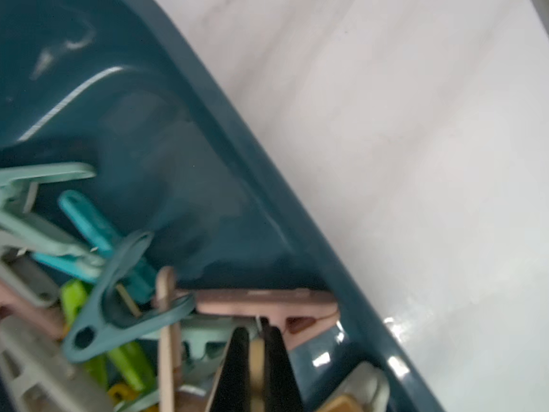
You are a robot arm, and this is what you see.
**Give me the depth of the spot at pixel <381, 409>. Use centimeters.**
The depth is 13.5 centimeters.

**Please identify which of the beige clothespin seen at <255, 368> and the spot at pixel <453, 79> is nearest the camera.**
The beige clothespin seen at <255, 368> is closer.

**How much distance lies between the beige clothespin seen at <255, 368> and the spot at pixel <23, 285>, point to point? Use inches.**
About 4.6 inches.

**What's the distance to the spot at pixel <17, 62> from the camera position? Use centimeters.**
I'd estimate 10.1 centimeters.

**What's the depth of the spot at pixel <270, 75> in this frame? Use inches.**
Its depth is about 5.3 inches.

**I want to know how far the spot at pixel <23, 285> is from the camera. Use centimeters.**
About 13.7 centimeters.

